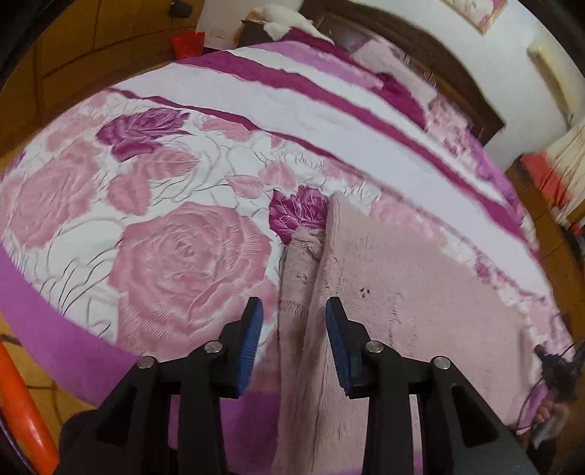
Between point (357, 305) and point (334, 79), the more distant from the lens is point (334, 79).
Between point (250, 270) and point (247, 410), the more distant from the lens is point (250, 270).
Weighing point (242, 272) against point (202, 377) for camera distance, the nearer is point (202, 377).
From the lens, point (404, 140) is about 476 millimeters away.
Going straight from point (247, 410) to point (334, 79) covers 868 millimeters.
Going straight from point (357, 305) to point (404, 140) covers 487 millimeters.
